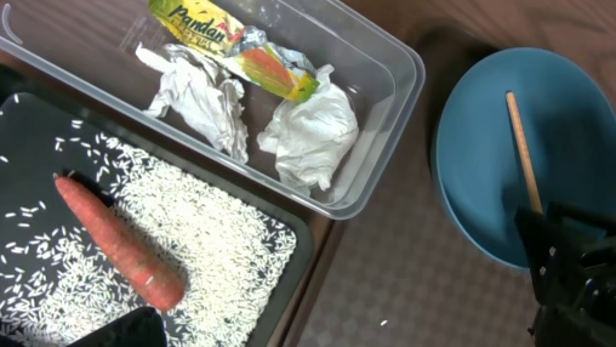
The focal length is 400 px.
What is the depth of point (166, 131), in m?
0.290
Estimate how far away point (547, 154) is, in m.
0.409
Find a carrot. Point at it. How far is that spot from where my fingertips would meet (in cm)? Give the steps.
Where the fingertips would meet: at (343, 326), depth ≈ 9.5 cm
Carrot: at (154, 279), depth ≈ 29.3 cm
Ahead = object depth - fingertip depth = 29.3 - 9.5 = 19.8 cm
Right of the fingertips ≈ -14.3 cm
Down from the fingertips ≈ 3.5 cm
Distance = sqrt(ahead^2 + right^2 + down^2) = sqrt(19.8^2 + (-14.3)^2 + 3.5^2) = 24.7 cm
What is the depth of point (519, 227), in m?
0.340
